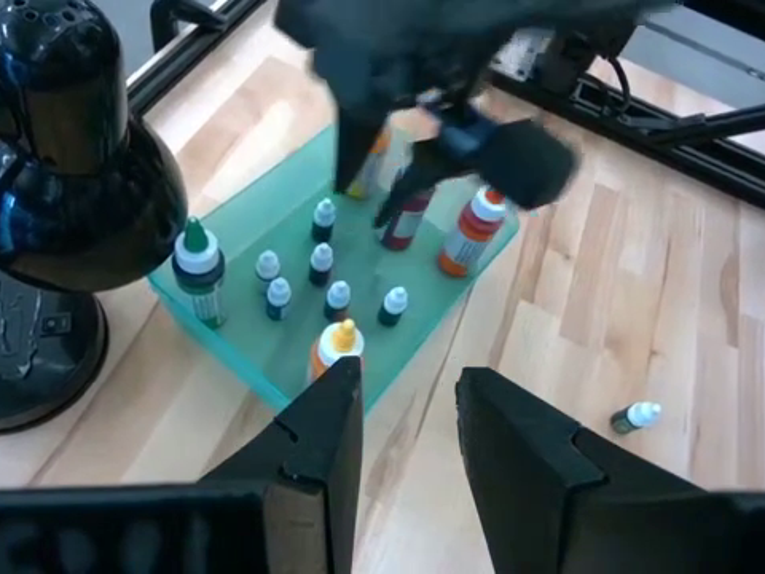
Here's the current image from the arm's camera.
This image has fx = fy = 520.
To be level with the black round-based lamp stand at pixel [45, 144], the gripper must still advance 16.0 centimeters.
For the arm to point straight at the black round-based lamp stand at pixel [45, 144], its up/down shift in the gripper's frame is 3.8 centimeters up.
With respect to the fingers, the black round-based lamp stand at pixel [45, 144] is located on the left.
